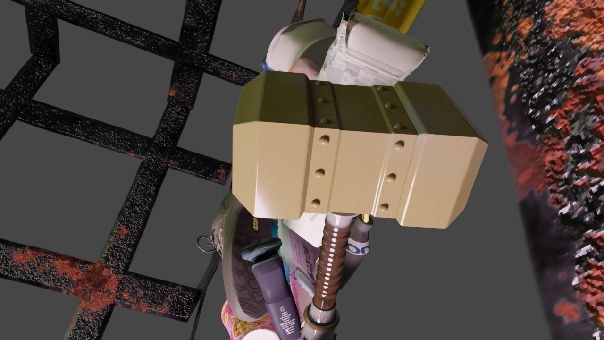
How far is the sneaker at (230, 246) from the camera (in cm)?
70.3
